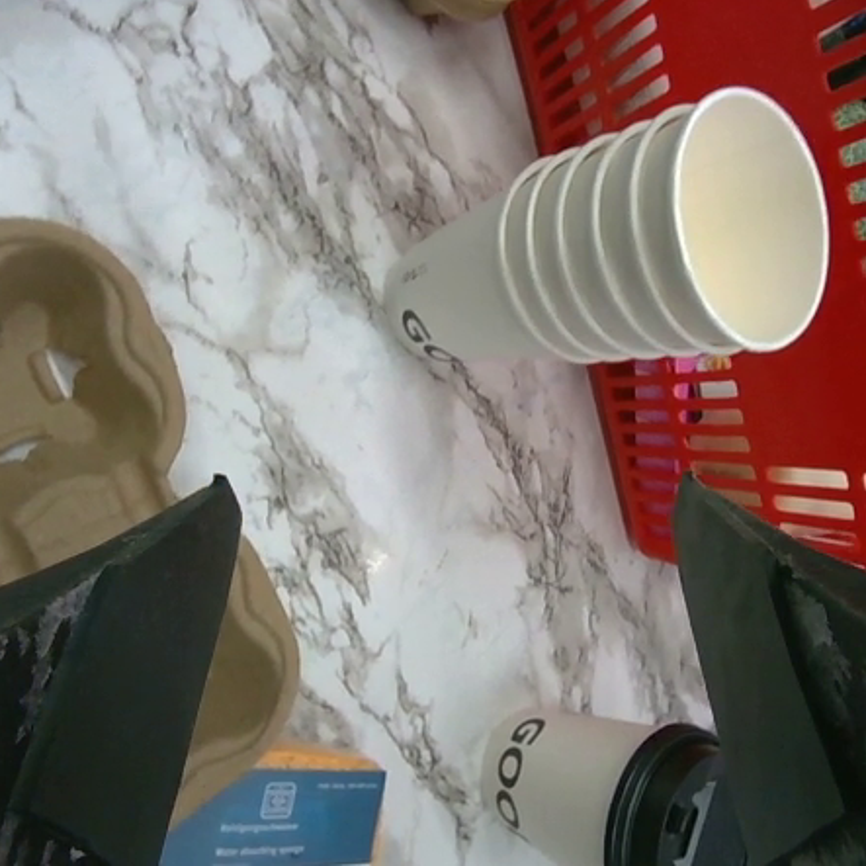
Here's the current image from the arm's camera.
Fingertip proximity: the cup at pixel <593, 788> or the red basket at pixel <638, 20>?
cup
